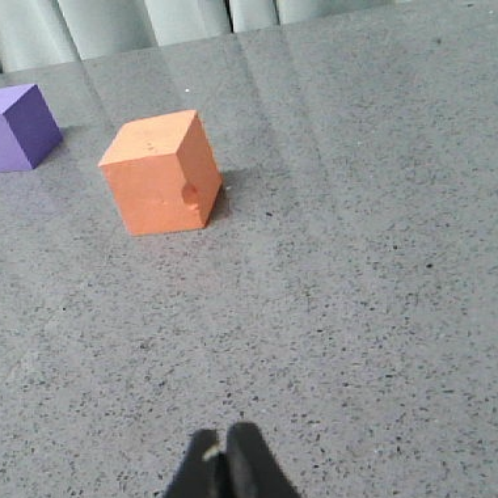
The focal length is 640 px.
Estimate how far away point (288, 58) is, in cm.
64.3
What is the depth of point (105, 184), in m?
0.551
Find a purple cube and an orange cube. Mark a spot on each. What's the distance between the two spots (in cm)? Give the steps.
Purple cube: at (9, 127), depth ≈ 59.5 cm
Orange cube: at (157, 167), depth ≈ 42.9 cm
Gap in the image plane ≈ 16.7 cm
Depth gap = 59.5 - 42.9 = 16.6 cm
Straight-line distance = sqrt(gap in the image plane^2 + depth gap^2) = sqrt(16.7^2 + 16.6^2) = 23.5 cm
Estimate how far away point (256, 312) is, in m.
0.373
